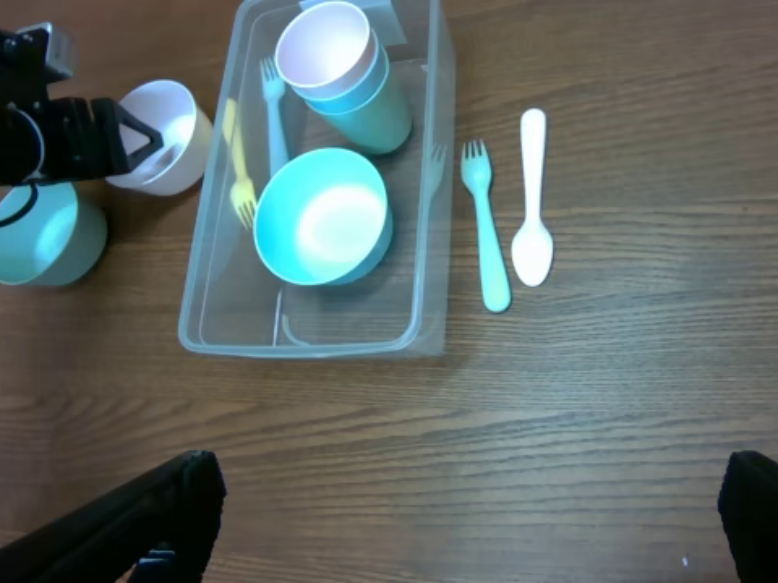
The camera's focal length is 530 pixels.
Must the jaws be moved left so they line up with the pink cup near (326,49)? yes
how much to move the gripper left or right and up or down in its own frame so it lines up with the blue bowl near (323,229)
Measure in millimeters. 127 mm left and 73 mm down
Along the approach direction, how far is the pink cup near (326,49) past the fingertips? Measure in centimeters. roughly 35.9 cm
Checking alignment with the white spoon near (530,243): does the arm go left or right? right
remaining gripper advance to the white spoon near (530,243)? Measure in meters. roughly 0.331 m
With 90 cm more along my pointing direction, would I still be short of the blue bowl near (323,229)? no
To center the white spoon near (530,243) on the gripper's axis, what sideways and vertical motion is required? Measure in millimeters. 52 mm right and 72 mm down
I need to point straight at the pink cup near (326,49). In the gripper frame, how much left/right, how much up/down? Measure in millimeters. 105 mm left and 72 mm up
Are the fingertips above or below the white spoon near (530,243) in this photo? below
